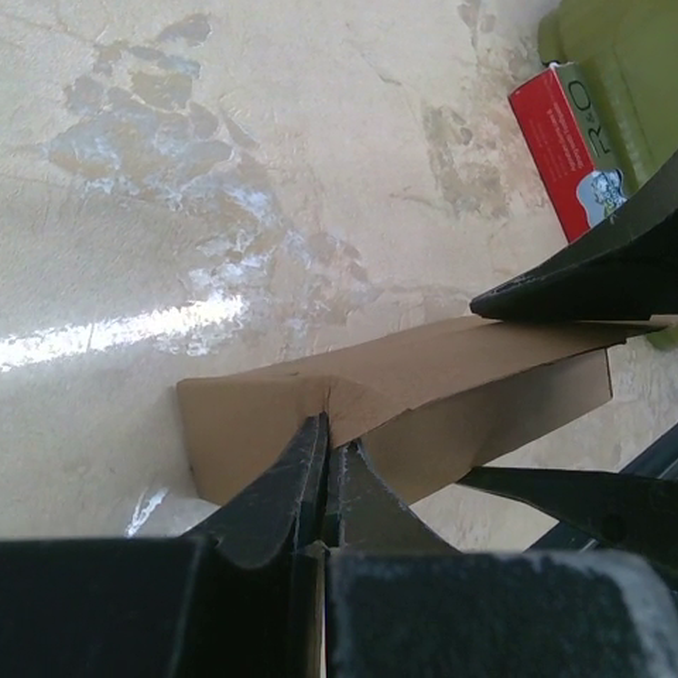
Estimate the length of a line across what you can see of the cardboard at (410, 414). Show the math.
True span ≈ 19.1 cm
Edges: (190, 465), (608, 370)
Span in the image = √((608 - 190)² + (465 - 370)²) = 429 px
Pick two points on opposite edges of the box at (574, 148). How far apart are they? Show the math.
True span ≈ 5.6 cm
Edges: (537, 164), (606, 135)
Span in the image = √((606 - 537)² + (164 - 135)²) = 75 px
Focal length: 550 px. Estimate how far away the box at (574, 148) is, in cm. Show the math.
Distance from the camera = focal length · true span / span in the image = 550 · 5.6 / 75 = 41.1 cm
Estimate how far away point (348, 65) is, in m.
0.330
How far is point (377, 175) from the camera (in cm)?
32.9
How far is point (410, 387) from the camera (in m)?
0.140
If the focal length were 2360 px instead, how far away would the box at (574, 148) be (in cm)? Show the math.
Distance from the camera = focal length · true span / span in the image = 2360 · 5.6 / 75 = 176.2 cm
